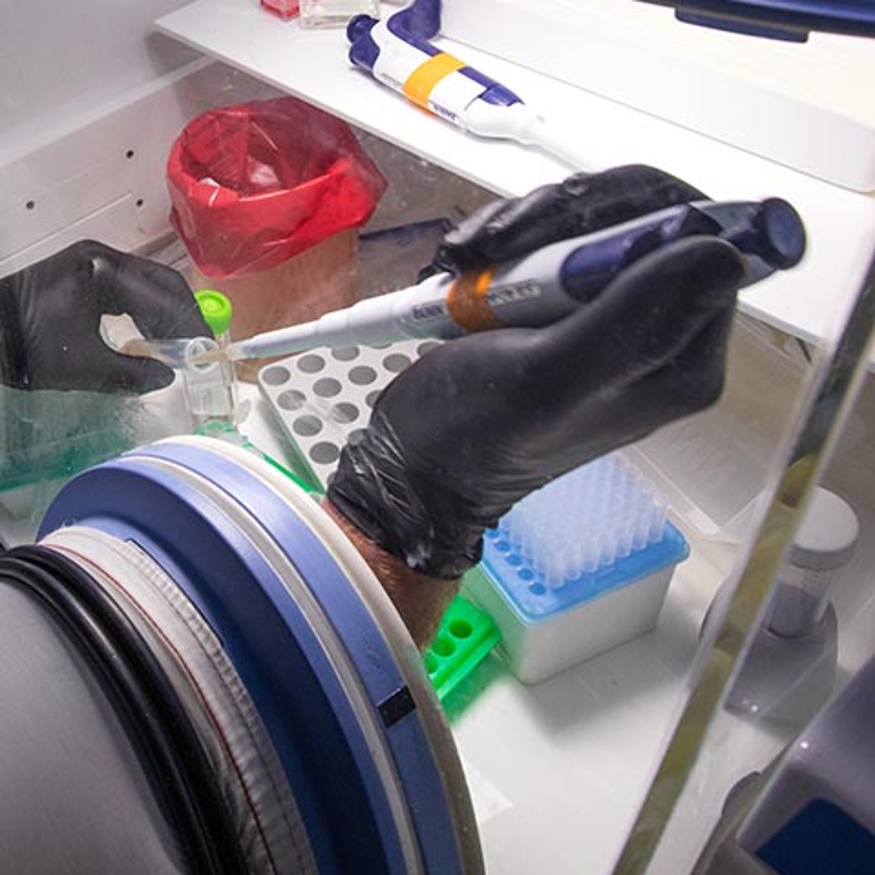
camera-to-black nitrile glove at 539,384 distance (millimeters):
607
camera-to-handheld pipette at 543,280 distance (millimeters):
617
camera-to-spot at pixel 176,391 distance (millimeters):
926
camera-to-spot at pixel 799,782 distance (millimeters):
519
